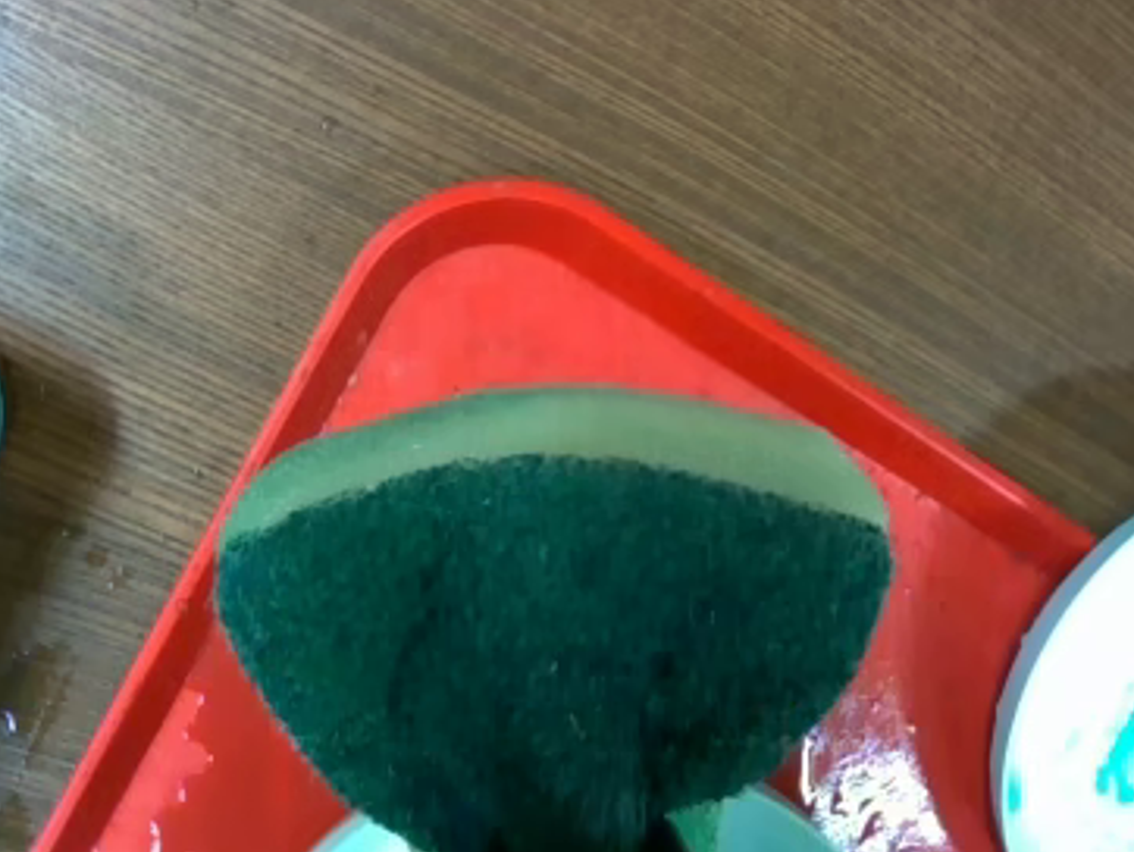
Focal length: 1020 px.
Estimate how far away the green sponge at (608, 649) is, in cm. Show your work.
Real size: about 4.1 cm
Opposite edges: (438, 408), (713, 797)
Size in pixels = sqrt((713 - 438)^2 + (797 - 408)^2) = 476 px
Depth = focal length * real size / size in pixels = 1020 * 4.1 / 476 = 8.8 cm
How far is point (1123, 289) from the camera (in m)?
0.34
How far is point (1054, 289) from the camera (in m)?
0.33
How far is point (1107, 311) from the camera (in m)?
0.33
